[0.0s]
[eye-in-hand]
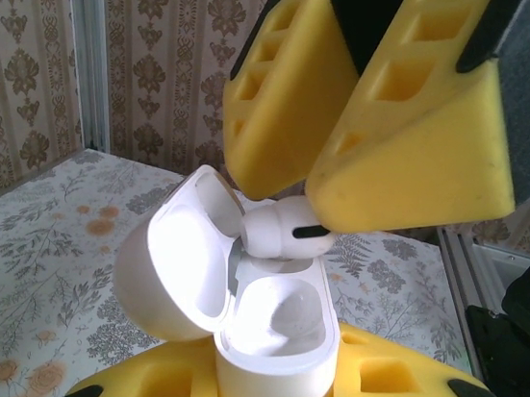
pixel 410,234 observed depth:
736 mm
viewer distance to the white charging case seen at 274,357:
58 mm
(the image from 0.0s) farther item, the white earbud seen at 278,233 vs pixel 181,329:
the white earbud seen at 278,233
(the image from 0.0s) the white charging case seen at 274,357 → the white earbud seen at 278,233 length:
31 mm
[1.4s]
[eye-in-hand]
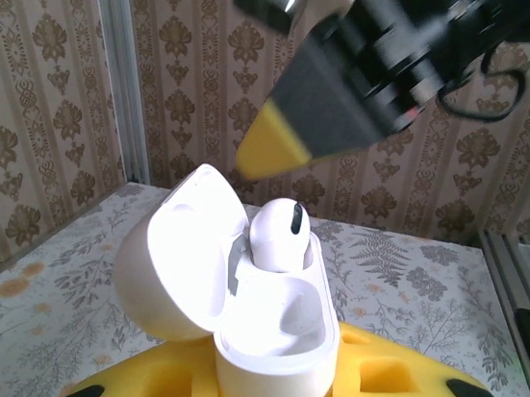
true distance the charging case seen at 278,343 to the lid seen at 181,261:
22 mm
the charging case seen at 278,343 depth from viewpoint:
66 mm
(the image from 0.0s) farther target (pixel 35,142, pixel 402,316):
pixel 35,142
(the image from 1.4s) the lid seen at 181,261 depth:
64 mm
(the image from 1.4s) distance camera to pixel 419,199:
704 mm
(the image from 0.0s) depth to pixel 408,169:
69 mm
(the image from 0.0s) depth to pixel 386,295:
534 mm
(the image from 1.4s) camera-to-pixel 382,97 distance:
179 mm
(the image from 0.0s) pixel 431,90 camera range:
64 mm
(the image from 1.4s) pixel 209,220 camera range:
83 mm
